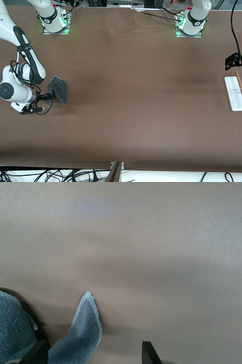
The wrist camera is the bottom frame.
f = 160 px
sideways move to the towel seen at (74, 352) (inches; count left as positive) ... 0.9
